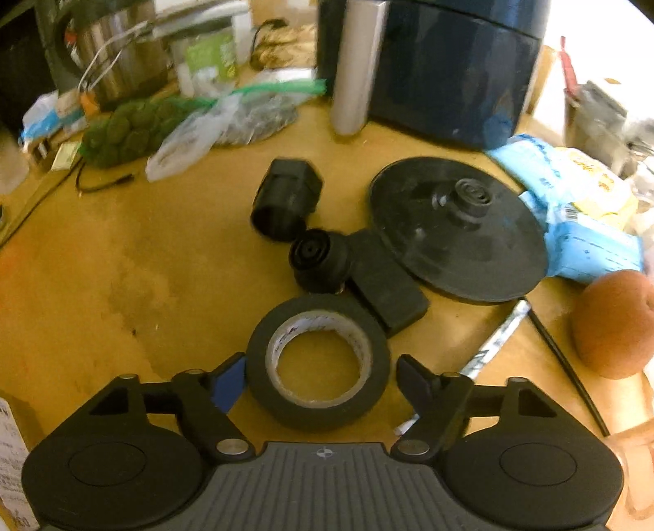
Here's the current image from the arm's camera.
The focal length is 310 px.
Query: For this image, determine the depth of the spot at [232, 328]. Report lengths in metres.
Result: 0.175
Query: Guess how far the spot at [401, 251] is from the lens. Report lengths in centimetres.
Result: 19.3
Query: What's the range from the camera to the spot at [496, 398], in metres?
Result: 0.076
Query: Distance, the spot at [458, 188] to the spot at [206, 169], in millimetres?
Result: 222
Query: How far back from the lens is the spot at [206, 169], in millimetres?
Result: 269
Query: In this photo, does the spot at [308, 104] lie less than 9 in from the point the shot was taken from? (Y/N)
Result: N
